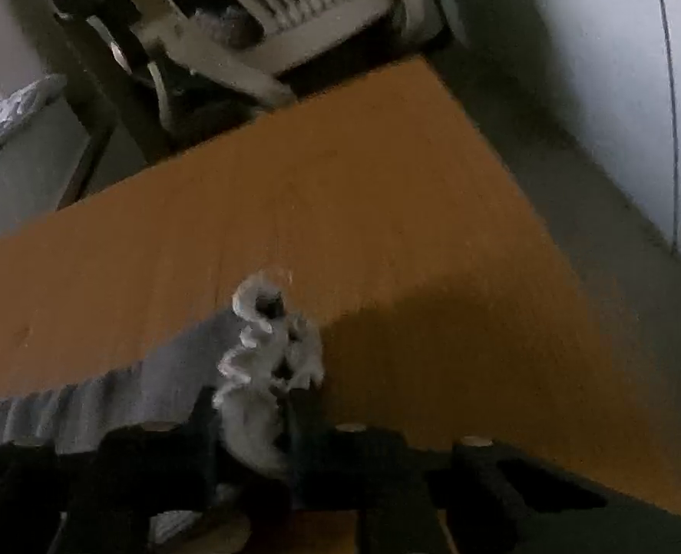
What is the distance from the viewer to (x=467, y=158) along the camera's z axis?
0.873 feet

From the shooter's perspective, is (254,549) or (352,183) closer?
(254,549)

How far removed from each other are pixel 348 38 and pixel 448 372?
2.553ft

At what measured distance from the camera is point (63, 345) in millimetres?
274

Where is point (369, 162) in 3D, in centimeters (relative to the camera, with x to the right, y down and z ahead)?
(1.6, -5.9, 29.3)

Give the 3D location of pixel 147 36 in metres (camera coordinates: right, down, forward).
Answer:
(-0.256, -0.332, 0.706)

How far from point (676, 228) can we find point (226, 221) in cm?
74.0

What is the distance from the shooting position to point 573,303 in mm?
185

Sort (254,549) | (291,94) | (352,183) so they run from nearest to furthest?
(254,549), (352,183), (291,94)

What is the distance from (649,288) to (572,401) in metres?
0.73

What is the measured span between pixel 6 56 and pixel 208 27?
62.9 centimetres

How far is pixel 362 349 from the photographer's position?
8.09 inches

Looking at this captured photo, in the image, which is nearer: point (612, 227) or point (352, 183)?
point (352, 183)

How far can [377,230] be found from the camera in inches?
9.86

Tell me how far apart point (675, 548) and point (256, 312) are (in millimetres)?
123

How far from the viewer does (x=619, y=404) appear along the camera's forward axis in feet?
0.50

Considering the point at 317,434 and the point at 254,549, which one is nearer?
the point at 317,434

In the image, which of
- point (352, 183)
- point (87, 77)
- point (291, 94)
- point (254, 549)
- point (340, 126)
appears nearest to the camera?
point (254, 549)

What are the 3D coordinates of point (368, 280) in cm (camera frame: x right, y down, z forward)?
(1.1, 0.1, 23.1)

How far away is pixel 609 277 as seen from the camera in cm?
81.8

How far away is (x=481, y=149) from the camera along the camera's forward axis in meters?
0.27

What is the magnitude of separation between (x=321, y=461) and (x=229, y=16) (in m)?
0.81

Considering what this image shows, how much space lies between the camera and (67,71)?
1.13 metres
